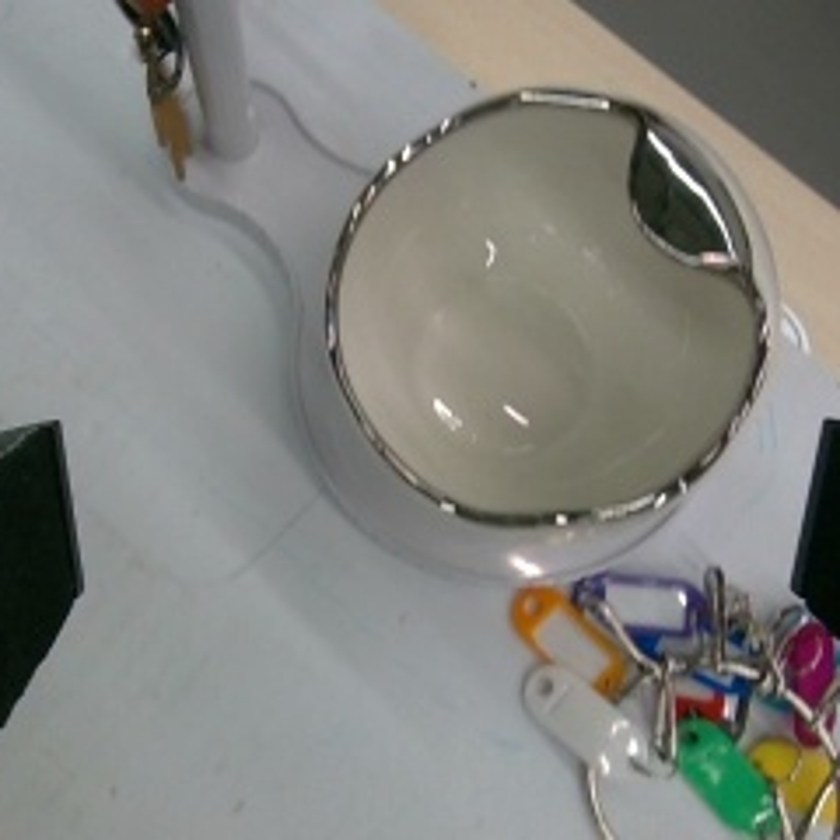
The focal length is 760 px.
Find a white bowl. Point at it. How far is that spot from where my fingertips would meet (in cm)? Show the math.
Where the fingertips would meet: at (413, 463), depth ≈ 11.2 cm
White bowl: at (540, 330), depth ≈ 28.9 cm
Forward = object depth - fingertip depth = 28.9 - 11.2 = 17.7 cm
Right of the fingertips ≈ 6.2 cm
Down from the fingertips ≈ -4.0 cm
Total distance = sqrt(forward^2 + right^2 + down^2) = sqrt(17.7^2 + 6.2^2 + (-4.0)^2) = 19.2 cm
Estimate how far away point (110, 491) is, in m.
0.290
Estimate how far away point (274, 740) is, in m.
0.273
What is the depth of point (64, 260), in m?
0.309
